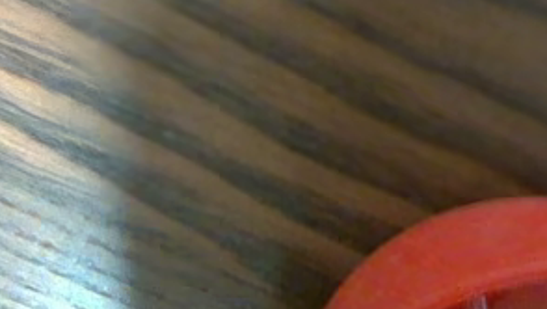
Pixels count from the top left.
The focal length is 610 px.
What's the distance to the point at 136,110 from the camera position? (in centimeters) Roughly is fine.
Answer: The point at 136,110 is at a depth of 9 centimeters.
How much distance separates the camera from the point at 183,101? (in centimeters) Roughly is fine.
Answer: The range from the camera to the point at 183,101 is 9 centimeters.
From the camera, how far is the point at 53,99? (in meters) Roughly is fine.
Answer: From the lens, the point at 53,99 is about 0.10 meters away.
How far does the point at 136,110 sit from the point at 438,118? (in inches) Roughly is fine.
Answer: The real-world distance between the point at 438,118 and the point at 136,110 is approximately 2 inches.
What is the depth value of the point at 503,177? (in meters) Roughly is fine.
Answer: The camera sees the point at 503,177 at a depth of 0.09 meters.
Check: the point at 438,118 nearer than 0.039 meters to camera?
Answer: nope
